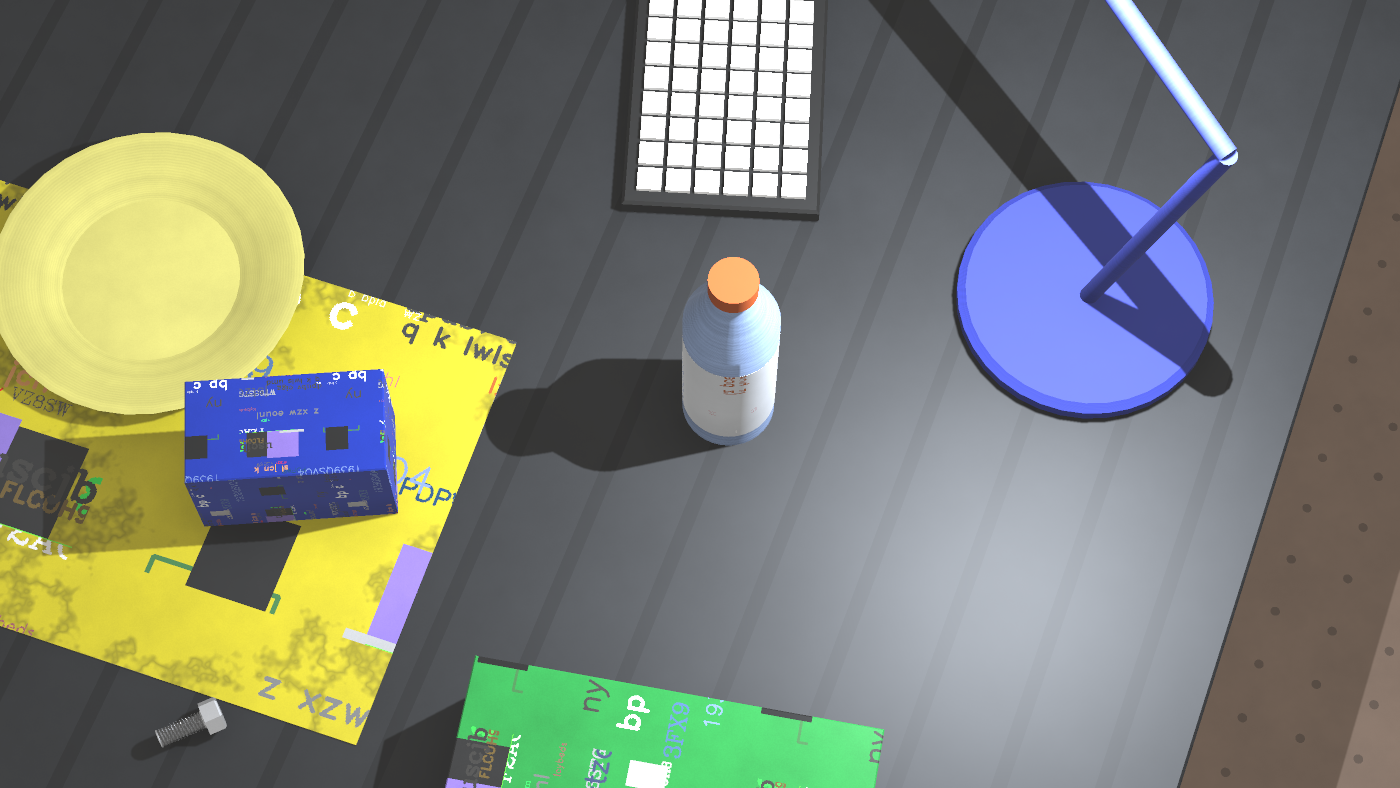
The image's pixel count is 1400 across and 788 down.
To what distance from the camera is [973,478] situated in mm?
1715

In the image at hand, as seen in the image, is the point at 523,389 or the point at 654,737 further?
the point at 523,389

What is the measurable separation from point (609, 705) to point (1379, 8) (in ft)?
2.409

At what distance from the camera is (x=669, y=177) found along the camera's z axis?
1.779m

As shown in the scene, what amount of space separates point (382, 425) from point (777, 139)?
34.1cm

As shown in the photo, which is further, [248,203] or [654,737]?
[248,203]

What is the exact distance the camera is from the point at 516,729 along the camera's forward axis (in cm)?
157.9

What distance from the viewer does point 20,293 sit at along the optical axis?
1.746 meters

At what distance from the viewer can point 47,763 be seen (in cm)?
163.8

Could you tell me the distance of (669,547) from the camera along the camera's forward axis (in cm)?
169.5

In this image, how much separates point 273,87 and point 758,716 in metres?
0.562

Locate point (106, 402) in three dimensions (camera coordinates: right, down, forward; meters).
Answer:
(-0.375, 0.005, 1.713)

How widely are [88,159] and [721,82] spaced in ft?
1.380

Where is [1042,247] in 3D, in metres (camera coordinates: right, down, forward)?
(0.222, -0.095, 1.759)

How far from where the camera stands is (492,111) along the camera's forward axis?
1.816 m

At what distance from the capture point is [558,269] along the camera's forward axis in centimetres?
177.1
